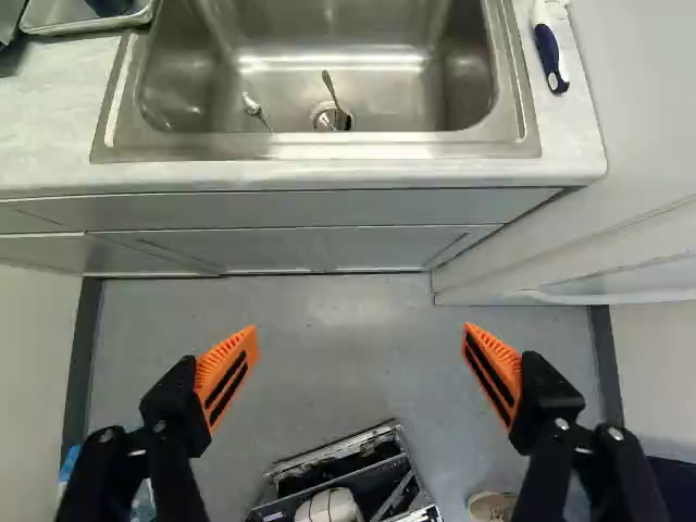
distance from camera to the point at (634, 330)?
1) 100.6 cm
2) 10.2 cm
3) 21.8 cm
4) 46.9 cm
1

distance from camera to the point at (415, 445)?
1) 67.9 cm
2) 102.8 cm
2

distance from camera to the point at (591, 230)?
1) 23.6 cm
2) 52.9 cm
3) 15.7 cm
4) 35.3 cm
4

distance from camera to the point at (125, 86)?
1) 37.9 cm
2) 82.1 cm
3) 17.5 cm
1

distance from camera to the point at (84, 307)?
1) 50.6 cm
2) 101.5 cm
2

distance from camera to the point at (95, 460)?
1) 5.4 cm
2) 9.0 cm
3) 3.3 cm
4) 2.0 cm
2

